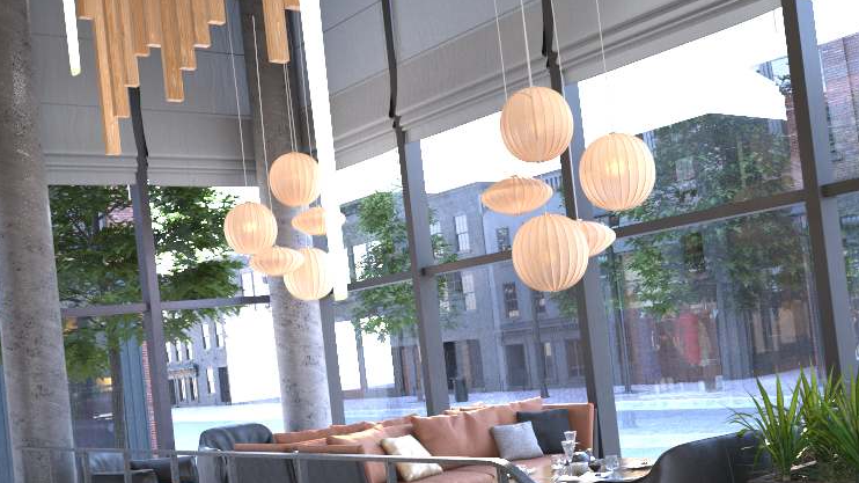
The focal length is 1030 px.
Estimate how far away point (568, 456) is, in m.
6.120
